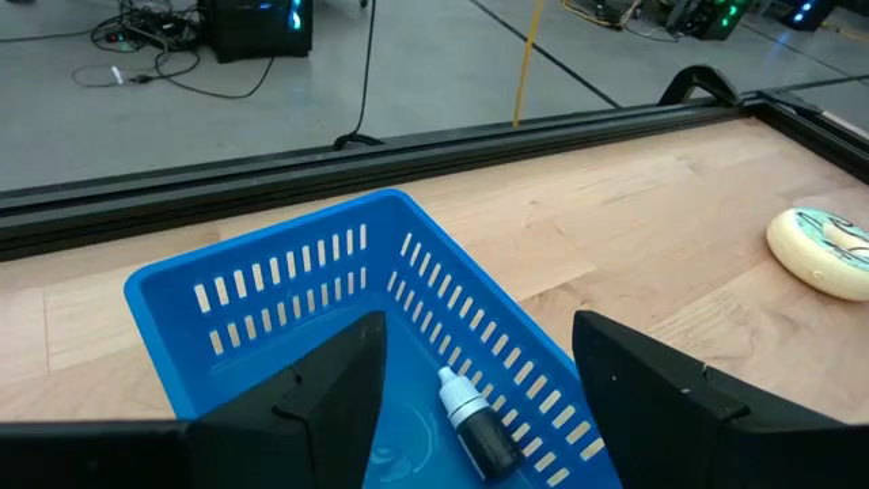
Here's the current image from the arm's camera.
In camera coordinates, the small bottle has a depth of 17 cm.
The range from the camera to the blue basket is 18 cm.
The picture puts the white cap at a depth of 18 cm.
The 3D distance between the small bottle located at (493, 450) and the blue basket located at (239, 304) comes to 12 cm.
